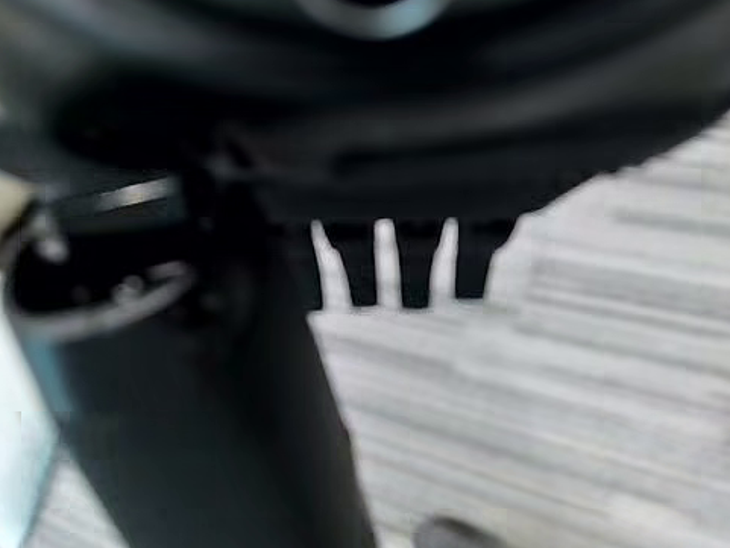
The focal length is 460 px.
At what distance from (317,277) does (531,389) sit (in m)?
0.530

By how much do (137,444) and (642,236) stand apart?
2.300ft

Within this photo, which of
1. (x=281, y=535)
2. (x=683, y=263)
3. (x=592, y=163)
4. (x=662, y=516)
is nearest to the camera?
(x=592, y=163)

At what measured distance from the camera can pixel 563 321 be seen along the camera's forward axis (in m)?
0.609

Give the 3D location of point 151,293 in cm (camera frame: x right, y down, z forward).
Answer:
(-2.9, 0.3, 6.5)

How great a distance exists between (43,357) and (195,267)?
22 mm

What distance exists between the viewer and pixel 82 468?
73 millimetres

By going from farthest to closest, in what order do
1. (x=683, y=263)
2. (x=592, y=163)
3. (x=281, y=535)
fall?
(x=683, y=263) → (x=281, y=535) → (x=592, y=163)

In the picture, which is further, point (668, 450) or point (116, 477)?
point (668, 450)

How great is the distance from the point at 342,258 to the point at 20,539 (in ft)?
3.133

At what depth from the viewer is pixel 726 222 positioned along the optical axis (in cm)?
58.9

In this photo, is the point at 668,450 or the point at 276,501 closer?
the point at 276,501

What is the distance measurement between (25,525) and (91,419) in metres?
0.854

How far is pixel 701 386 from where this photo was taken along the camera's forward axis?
51.8 centimetres

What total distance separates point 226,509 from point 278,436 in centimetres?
1.5

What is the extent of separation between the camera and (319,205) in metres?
0.072

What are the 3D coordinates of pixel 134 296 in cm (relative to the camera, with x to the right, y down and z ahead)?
(-3.1, 0.3, 6.5)

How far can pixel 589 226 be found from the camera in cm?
65.3

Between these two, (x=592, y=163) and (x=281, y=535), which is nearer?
(x=592, y=163)

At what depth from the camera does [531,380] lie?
591 millimetres

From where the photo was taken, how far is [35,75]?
0.053 meters

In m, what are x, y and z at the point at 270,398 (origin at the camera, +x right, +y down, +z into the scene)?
(-0.015, 0.020, 0.075)

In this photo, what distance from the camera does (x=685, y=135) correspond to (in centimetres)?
5.9
